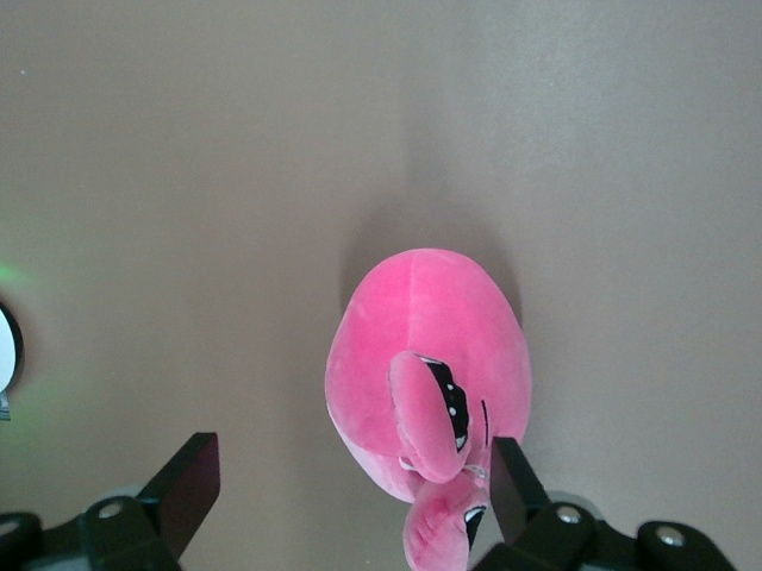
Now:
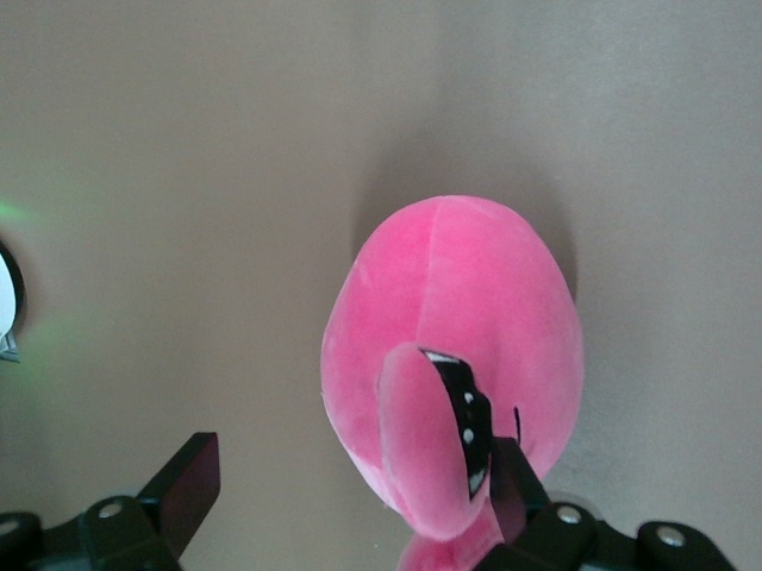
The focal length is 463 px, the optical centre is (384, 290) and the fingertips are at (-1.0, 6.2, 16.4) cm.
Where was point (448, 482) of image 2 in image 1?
[443, 436]
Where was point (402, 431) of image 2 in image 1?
[411, 404]
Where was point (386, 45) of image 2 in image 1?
[363, 136]
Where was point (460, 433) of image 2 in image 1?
[447, 408]
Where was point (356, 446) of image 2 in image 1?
[364, 441]
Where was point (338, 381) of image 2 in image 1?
[346, 392]
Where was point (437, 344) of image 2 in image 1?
[424, 353]
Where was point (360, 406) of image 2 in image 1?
[367, 408]
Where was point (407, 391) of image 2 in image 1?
[411, 379]
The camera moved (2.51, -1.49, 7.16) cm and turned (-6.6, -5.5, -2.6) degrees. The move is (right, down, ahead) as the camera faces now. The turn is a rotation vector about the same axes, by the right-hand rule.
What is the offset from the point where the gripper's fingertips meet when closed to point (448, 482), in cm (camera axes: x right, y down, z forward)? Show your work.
In image 1: (443, 436)
Lens distortion: small
With the camera's turn undone = (443, 436) rotated by (6.6, 5.5, 2.6) degrees = (481, 384)
Disparity in y = 384 - 482 = -98 px
Pixels from centre = 384 - 290 = 94 px
Depth = (focal length * move down - pixels from centre * move ahead) / disparity = (463 * (-1.49) - 94 * 7.16) / (-98) = (-689.87 - 673.04) / (-98) = -1362.91 / (-98) = 13.9 cm
Right of the camera = (x - centre x) * depth / focal length = (448 - 384) * 13.9 / 463 = 1.9 cm
Down from the camera = (y - centre y) * depth / focal length = (482 - 290) * 13.9 / 463 = 5.8 cm
Offset = (right, down, depth) - fingertips = (1.9, 5.8, 13.9) - (-1.0, 6.2, 16.4) = (2.9, -0.4, -2.5) cm
Is that point where the fingertips would close? maybe
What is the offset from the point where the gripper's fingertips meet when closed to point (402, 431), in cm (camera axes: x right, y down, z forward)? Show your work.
In image 1: (411, 404)
Lens distortion: small
With the camera's turn undone = (411, 404) rotated by (6.6, 5.5, 2.6) degrees = (451, 352)
Disparity in y = 352 - 431 = -79 px
Pixels from centre = 352 - 290 = 62 px
Depth = (focal length * move down - pixels from centre * move ahead) / disparity = (463 * (-1.49) - 62 * 7.16) / (-79) = (-689.87 - 443.92) / (-79) = -1133.79 / (-79) = 14.4 cm
Right of the camera = (x - centre x) * depth / focal length = (402 - 384) * 14.4 / 463 = 0.6 cm
Down from the camera = (y - centre y) * depth / focal length = (431 - 290) * 14.4 / 463 = 4.4 cm
Offset = (right, down, depth) - fingertips = (0.6, 4.4, 14.4) - (-1.0, 6.2, 16.4) = (1.6, -1.8, -2.0) cm
Is that point where the fingertips would close? no
